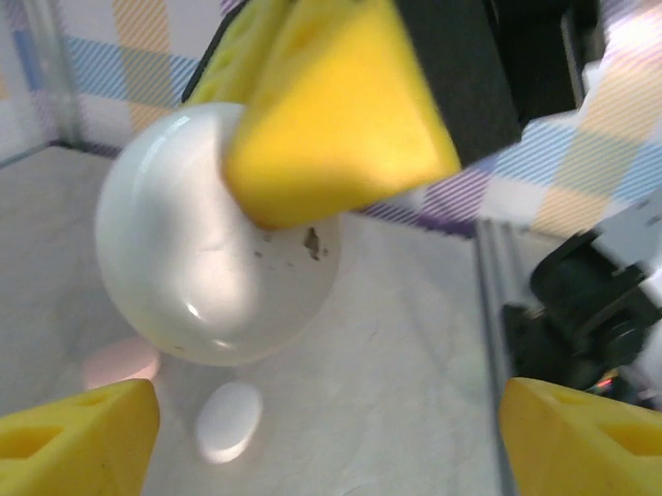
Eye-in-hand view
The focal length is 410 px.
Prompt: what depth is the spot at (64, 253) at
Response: about 46.7 cm

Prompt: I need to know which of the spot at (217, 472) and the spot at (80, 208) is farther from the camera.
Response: the spot at (80, 208)

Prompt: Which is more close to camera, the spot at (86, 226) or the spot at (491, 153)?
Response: the spot at (491, 153)

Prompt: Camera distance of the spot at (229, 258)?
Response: about 6.4 cm

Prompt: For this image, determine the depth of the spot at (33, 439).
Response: about 6.4 cm

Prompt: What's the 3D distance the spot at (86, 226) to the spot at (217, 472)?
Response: about 36.8 cm

